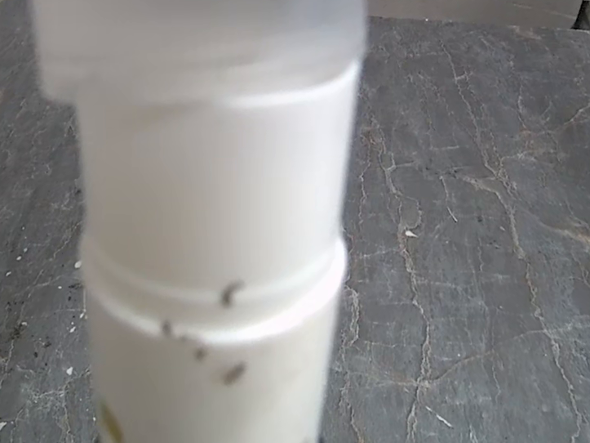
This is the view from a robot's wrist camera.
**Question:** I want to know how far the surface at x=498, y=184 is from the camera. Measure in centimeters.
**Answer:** 42.5 cm

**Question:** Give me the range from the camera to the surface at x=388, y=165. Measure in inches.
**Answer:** 17.3 in

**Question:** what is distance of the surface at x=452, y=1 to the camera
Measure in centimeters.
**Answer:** 64.0 cm

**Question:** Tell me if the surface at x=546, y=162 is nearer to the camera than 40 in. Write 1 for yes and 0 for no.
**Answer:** 1

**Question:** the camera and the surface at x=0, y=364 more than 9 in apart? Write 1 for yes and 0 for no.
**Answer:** 1

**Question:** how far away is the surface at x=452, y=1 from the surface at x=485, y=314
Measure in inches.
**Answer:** 16.3 in

